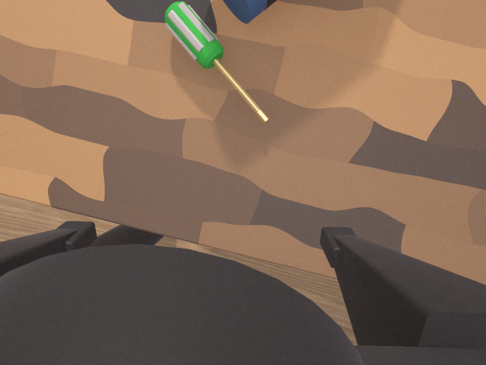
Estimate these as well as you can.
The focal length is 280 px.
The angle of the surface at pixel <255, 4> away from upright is 15°.
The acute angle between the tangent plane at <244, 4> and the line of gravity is 1°.
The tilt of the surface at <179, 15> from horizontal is 8°.
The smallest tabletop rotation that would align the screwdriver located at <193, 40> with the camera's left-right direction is 49°.
